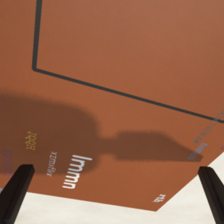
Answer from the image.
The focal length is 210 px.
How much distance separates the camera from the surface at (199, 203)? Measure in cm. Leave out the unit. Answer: 17.6
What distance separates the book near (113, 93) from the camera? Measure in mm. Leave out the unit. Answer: 79
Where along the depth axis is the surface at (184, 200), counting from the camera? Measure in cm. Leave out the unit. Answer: 17.2
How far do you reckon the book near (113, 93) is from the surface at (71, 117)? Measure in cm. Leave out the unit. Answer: 2.2
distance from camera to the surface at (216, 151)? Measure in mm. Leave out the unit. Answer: 101
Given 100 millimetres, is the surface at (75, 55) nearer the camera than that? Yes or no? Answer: Yes
